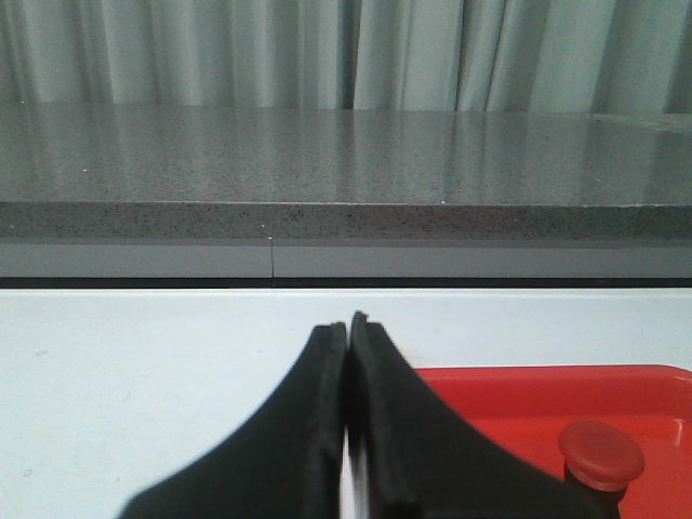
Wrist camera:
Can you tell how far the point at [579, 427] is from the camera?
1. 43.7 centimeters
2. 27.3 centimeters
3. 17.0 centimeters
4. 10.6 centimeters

2. 27.3 centimeters

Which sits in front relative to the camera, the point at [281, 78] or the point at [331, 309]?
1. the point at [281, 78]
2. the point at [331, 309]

2. the point at [331, 309]

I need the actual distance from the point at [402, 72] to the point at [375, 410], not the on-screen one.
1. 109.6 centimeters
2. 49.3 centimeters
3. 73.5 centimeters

1. 109.6 centimeters

